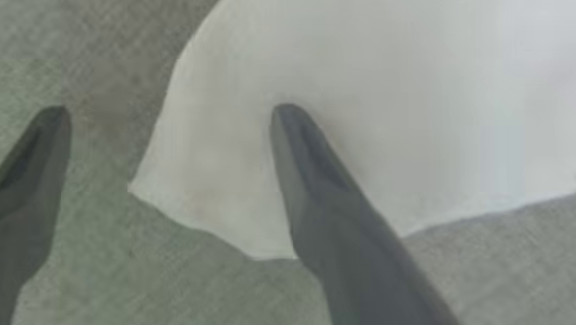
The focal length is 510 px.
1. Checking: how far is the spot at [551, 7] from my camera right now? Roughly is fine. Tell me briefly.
In this image, the depth of the spot at [551, 7] is roughly 0.11 meters.
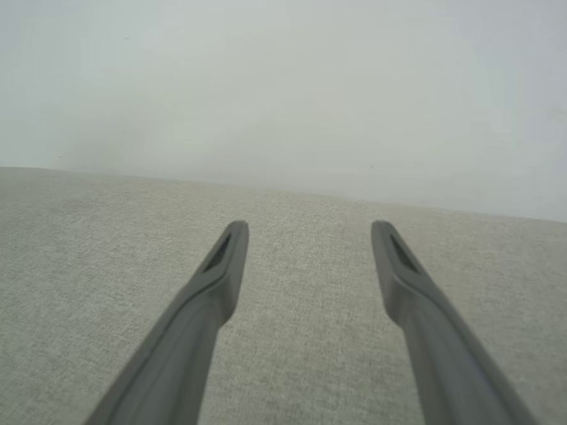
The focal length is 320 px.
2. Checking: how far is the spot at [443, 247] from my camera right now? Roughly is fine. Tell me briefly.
In this image, the depth of the spot at [443, 247] is roughly 0.24 meters.
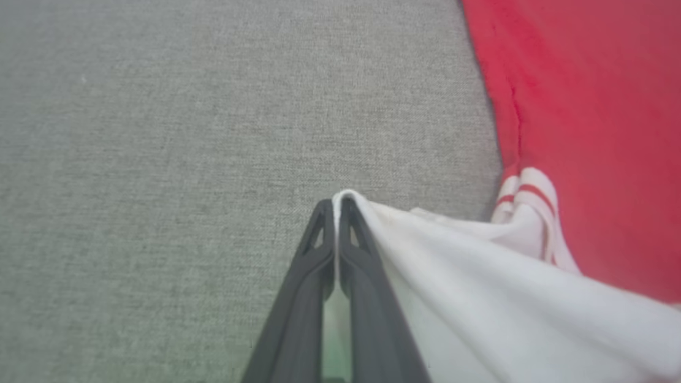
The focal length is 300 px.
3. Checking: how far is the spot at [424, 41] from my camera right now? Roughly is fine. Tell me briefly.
In this image, the depth of the spot at [424, 41] is roughly 0.17 meters.
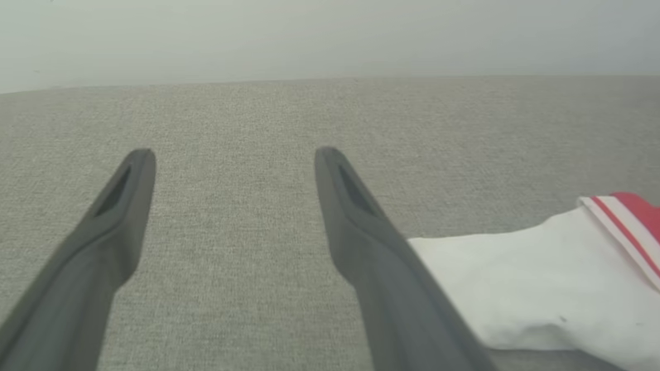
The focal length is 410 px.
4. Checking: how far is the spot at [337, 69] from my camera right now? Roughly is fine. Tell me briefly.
In this image, the depth of the spot at [337, 69] is roughly 0.60 meters.
